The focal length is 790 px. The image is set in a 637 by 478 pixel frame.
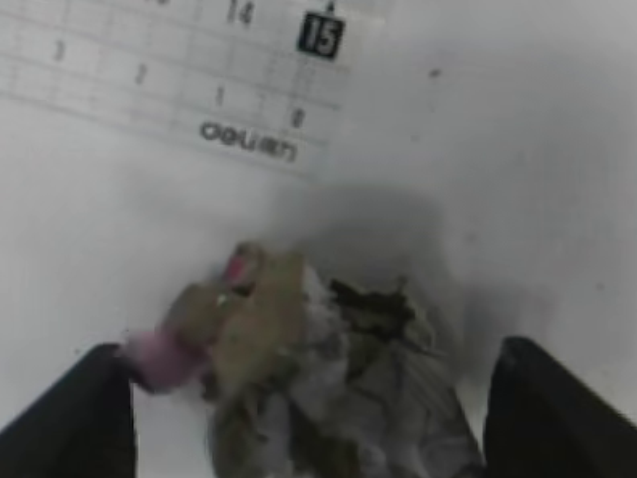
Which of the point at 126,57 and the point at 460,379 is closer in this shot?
the point at 126,57

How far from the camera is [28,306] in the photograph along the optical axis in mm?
124

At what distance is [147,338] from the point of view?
119 mm

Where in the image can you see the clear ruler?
(102,21)

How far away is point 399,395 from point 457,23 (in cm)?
5.3

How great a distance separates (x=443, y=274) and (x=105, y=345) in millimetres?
53

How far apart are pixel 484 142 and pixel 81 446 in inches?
2.60

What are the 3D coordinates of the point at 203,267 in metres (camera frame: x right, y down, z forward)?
(-0.017, 0.004, 0.120)

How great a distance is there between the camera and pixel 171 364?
113 millimetres

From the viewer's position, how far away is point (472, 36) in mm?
104

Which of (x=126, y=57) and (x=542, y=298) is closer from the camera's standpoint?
(x=126, y=57)

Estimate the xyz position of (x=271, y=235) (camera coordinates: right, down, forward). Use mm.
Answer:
(-7, 0, 118)

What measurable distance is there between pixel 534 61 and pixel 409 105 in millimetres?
18

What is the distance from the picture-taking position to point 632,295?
0.121 metres

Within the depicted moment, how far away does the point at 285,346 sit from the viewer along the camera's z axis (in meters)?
0.105

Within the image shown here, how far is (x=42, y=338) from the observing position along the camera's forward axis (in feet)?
0.415

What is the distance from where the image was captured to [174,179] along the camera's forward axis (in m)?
0.114
